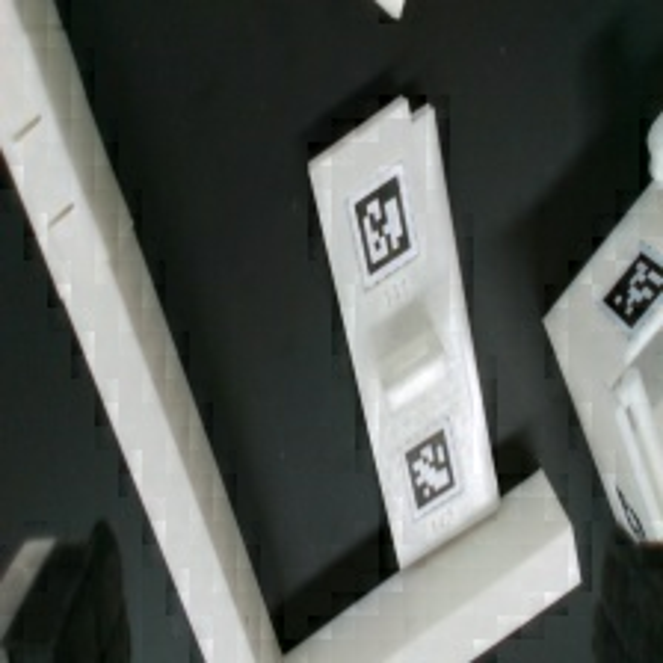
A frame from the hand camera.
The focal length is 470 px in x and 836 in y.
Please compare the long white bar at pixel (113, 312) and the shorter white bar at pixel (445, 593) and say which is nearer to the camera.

the long white bar

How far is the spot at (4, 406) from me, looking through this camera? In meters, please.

about 0.220m

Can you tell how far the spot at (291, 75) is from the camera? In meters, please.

about 0.200m

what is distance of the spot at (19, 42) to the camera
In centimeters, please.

about 16.3cm

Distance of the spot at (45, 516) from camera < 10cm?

no

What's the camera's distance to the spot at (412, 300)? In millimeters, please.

about 212mm

